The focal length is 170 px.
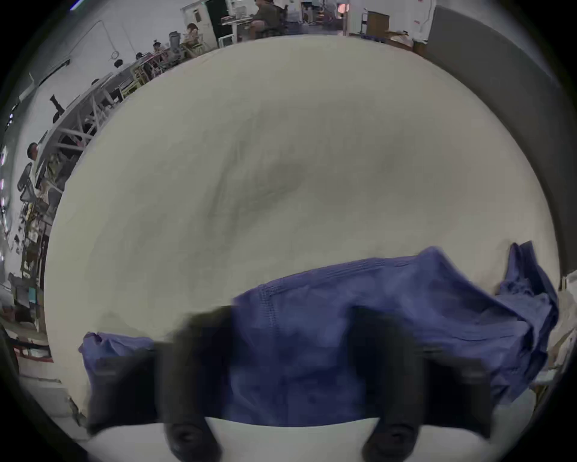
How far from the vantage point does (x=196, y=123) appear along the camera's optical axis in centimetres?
16.6

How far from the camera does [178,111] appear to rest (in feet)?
0.637

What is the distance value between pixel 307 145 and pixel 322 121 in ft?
0.123

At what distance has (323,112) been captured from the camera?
5.74 inches

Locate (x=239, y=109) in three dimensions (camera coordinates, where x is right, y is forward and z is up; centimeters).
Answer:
(-5.7, 16.3, 14.3)

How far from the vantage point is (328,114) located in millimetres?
144

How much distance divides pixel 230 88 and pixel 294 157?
0.649ft

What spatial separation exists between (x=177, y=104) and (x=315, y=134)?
0.274 m

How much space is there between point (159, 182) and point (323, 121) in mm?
175

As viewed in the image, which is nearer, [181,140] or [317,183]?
[317,183]

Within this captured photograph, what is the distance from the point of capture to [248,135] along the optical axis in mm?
143

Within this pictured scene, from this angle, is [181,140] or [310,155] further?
[181,140]

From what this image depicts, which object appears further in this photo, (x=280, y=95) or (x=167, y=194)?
(x=280, y=95)

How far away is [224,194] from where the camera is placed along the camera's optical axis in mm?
132

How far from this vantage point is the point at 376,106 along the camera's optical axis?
5.80 inches

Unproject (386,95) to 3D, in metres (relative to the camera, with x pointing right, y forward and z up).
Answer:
(0.131, 0.157, 0.183)

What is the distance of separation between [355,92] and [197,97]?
24.7 cm

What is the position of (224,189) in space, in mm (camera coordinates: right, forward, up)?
(-53, 132, 35)

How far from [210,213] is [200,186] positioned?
1.07 inches

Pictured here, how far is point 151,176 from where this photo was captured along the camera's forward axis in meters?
0.145

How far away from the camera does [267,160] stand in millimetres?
129
